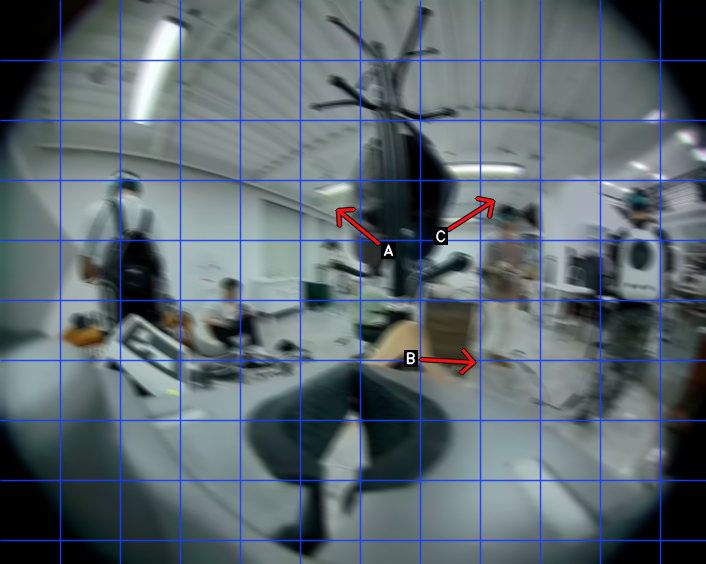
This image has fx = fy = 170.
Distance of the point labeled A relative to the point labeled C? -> about 4.29 m
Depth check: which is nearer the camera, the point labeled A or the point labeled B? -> the point labeled B
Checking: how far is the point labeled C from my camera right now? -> about 3.47 m
